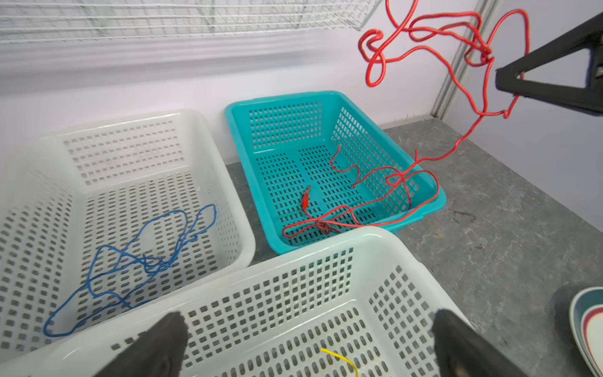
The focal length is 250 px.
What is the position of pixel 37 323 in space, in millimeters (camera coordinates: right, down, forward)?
(-292, 139, 281)

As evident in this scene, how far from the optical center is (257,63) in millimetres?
479

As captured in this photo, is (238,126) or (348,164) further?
(348,164)

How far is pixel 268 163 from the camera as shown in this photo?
53.8 cm

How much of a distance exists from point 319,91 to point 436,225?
0.361 m

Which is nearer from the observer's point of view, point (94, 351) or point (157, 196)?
point (94, 351)

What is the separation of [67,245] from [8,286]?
103 mm

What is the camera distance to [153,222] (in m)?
0.415

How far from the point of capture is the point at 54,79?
36.9cm

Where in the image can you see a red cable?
(440, 15)

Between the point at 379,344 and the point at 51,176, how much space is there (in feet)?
1.769

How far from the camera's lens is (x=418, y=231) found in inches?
17.41

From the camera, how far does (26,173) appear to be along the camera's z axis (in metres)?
0.357

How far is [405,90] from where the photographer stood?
2.243 ft

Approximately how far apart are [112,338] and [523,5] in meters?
0.889

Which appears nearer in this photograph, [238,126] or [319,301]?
[319,301]

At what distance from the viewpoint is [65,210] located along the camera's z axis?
1.303 feet

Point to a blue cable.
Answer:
(152, 263)

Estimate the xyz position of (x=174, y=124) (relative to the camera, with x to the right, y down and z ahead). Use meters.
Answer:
(-0.236, -0.112, 0.467)
